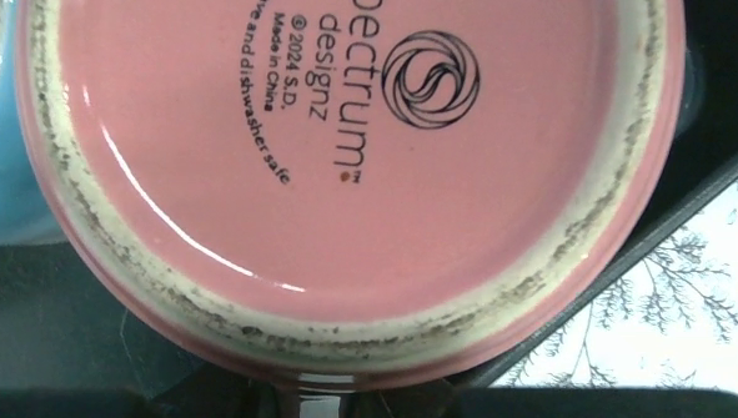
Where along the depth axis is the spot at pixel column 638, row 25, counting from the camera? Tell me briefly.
Roughly 2.8 inches.
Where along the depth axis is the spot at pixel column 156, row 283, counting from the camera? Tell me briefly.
Roughly 2.7 inches.
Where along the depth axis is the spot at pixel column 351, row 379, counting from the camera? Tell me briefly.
Roughly 2.9 inches.
